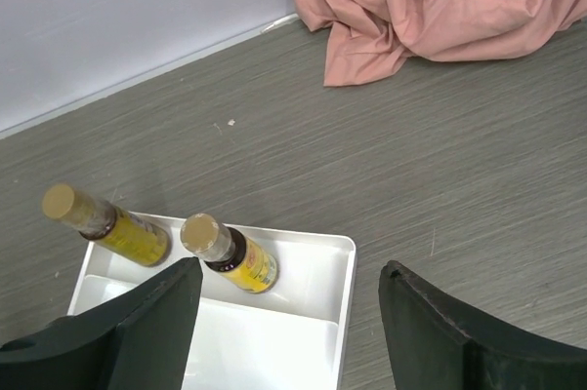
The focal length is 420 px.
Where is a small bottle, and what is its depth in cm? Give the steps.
Pixel: (231, 254)
Edges: (216, 271), (241, 233)
Apparent size = √((241 - 216)² + (271 - 233)²) = 45 px
Real size ≈ 3.5 cm
Depth = focal length × real size / apparent size = 420 × 3.5 / 45 = 32.7 cm
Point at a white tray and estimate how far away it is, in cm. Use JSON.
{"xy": [264, 369], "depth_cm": 39.6}
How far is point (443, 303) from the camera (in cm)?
10.1
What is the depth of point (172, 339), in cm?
11.7
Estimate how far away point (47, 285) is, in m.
0.471
